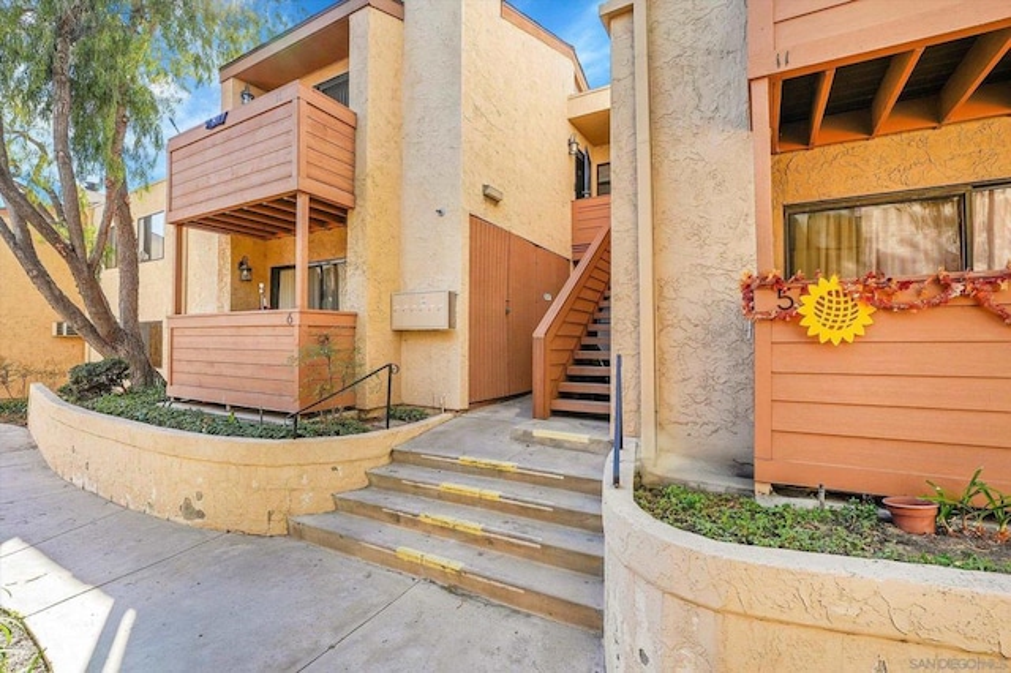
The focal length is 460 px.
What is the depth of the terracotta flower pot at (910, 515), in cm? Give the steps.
Edges: (885, 507), (938, 507)
Actual size ≈ 27.7 cm
Size in pixels = 938 - 885 = 53 px
Depth = focal length × actual size / size in pixels = 460 × 27.7 / 53 = 240.4 cm
